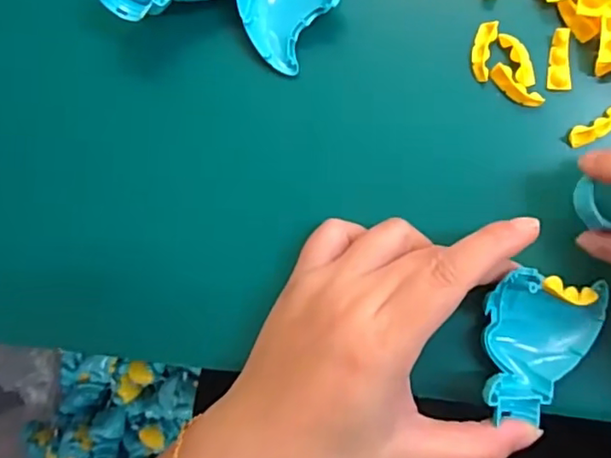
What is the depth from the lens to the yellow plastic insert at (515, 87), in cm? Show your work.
Opposite edges: (493, 66), (537, 107)
True size across the view ≈ 3.0 cm
Apparent size = √((537 − 493)² + (107 − 66)²) = 60 px
Focal length ≈ 580 px
Depth = focal length × true size / apparent size = 580 × 3.0 / 60 = 29.0 cm
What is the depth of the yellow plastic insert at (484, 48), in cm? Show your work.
Opposite edges: (492, 21), (479, 83)
True size across the view ≈ 3.2 cm
Apparent size = √((492 − 479)² + (83 − 21)²) = 63 px
Depth = focal length × true size / apparent size = 580 × 3.2 / 63 = 29.5 cm
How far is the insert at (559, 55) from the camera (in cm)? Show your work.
Opposite edges: (559, 27), (559, 92)
True size across the view ≈ 3.2 cm
Apparent size = 92 − 27 = 65 px
Depth = focal length × true size / apparent size = 580 × 3.2 / 65 = 28.6 cm
